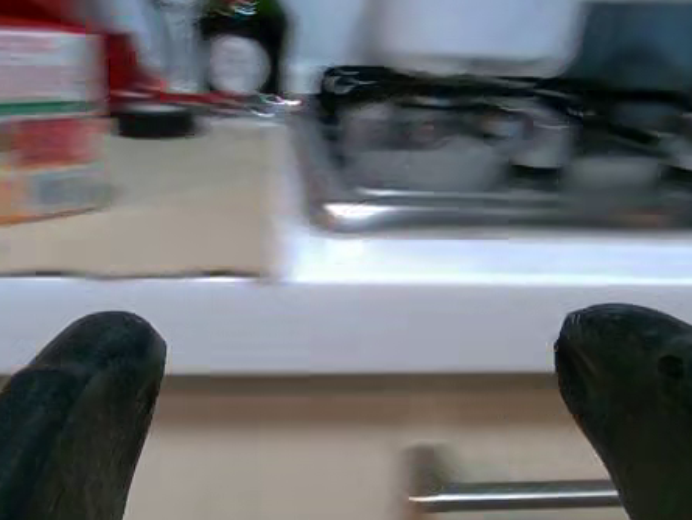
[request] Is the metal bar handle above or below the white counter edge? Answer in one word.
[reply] Below
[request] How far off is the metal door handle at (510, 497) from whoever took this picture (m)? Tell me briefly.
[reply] Approximately 0.244 m.
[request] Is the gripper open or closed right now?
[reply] It's open
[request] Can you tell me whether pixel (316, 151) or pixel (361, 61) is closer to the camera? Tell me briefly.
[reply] Closer: pixel (316, 151)
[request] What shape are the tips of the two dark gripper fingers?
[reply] The tips of the fingers are rounded.
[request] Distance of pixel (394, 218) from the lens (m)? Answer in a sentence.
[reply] The camera is 0.261 m from pixel (394, 218).
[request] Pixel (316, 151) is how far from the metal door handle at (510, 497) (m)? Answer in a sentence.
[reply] It's about 0.211 m.
